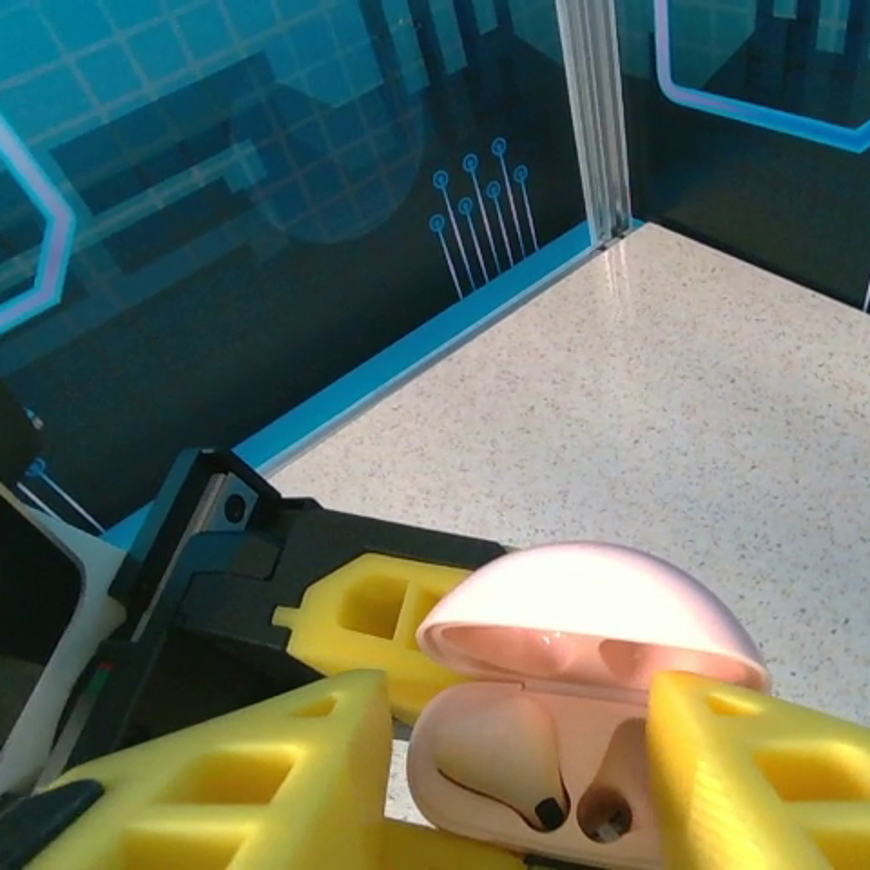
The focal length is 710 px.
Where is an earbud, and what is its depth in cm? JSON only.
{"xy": [499, 751], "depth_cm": 9.6}
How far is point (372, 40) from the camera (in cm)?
59.3
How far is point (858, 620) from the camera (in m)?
0.457
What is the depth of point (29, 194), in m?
0.501
